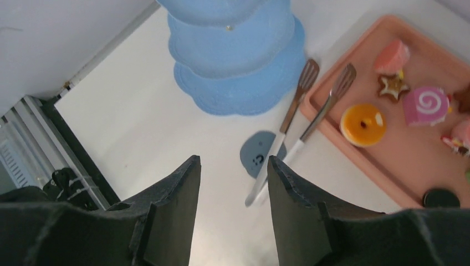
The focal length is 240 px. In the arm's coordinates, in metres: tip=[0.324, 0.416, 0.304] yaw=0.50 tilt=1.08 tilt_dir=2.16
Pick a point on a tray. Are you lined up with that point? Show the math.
Tray: at (410, 163)
Going straight down, the gripper lands at: (262, 171)
Error right in the picture ≈ 0.239 m
Error up in the picture ≈ 0.010 m
Picture right, in the arm's axes = (cos(yaw), sin(yaw)) = (cos(0.50), sin(0.50)) = (0.878, 0.479)
Picture up, in the arm's axes = (-sin(yaw), cos(yaw)) = (-0.479, 0.878)
Move = error right · picture right + error up · picture up = 0.239 · (0.878, 0.479) + 0.010 · (-0.479, 0.878) = (0.205, 0.123) m
New position = tip + move = (0.324, 0.416) + (0.205, 0.123) = (0.529, 0.539) m
Distance to move = √(0.205² + 0.123²) = 0.239 m
Lined up (within 0.02 m)? 0.239 ≥ 0.02, so no
